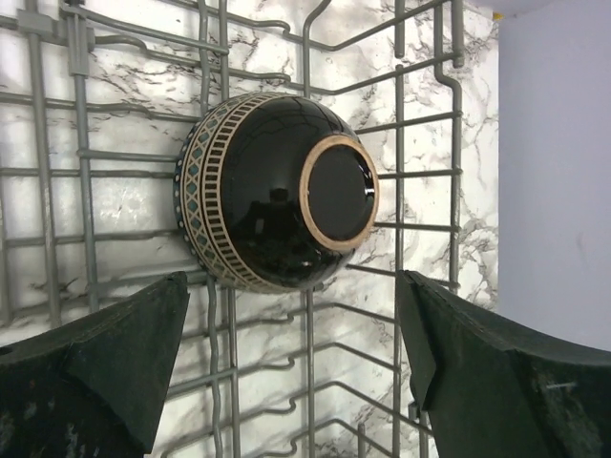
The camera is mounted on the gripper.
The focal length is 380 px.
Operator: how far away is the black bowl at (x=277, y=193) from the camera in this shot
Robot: 0.158m or so.
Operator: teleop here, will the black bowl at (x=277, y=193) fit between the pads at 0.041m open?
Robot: nope
